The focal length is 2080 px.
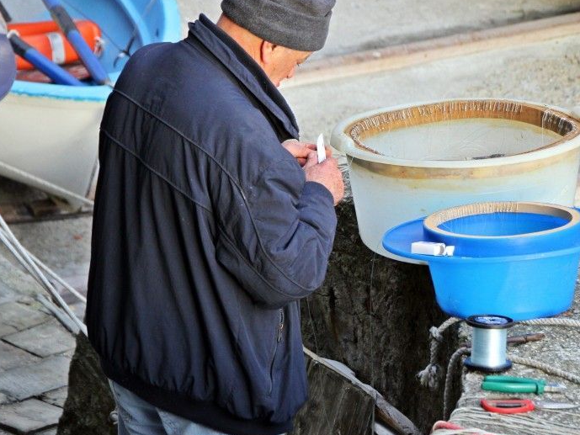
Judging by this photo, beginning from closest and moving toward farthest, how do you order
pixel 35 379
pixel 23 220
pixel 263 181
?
pixel 263 181 < pixel 35 379 < pixel 23 220

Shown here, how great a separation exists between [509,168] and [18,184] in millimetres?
9657

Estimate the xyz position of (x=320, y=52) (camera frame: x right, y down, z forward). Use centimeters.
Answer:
(24, -133, 1682)

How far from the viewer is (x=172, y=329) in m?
5.04

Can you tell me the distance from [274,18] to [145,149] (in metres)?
0.44

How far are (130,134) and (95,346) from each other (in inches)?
25.4

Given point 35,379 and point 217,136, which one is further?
point 35,379

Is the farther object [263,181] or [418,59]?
[418,59]

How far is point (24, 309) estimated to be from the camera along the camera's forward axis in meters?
10.8

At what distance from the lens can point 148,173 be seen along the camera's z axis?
492cm

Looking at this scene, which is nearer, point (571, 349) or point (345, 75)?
point (571, 349)

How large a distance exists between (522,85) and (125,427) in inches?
434

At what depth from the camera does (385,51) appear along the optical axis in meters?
16.6

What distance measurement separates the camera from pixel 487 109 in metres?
6.91

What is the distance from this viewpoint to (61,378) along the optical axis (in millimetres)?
9657

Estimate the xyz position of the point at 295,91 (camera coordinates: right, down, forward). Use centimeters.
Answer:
(5, -97, 1592)

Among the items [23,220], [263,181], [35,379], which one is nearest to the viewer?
[263,181]

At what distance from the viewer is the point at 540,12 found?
1836 cm

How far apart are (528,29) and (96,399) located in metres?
10.1

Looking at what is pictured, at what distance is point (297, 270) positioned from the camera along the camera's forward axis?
4.80 m

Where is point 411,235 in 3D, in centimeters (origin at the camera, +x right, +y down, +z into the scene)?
(34, 5, 588)

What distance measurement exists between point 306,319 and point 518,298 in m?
2.49

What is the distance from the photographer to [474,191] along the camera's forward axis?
604cm
